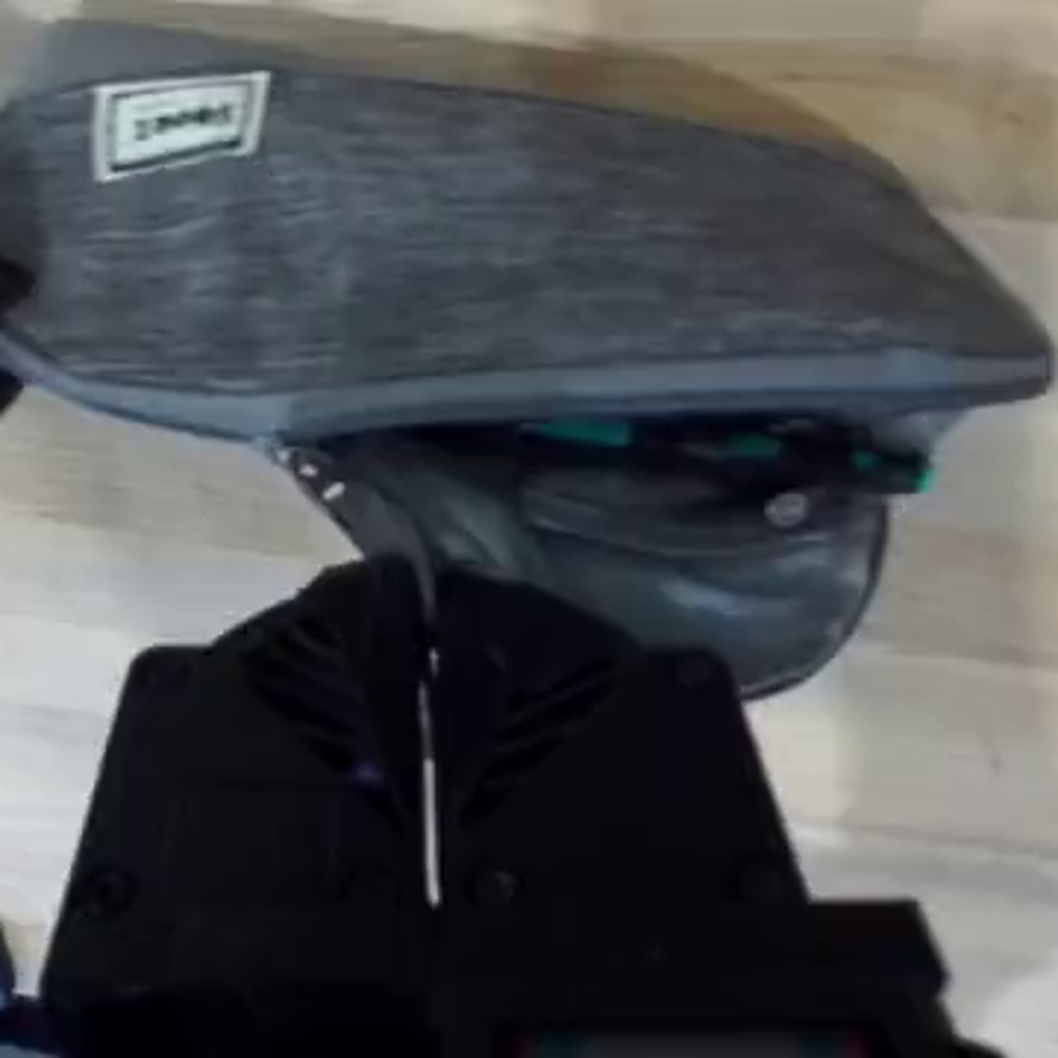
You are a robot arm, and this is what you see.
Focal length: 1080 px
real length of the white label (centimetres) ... 3.7
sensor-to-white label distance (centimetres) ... 22.8
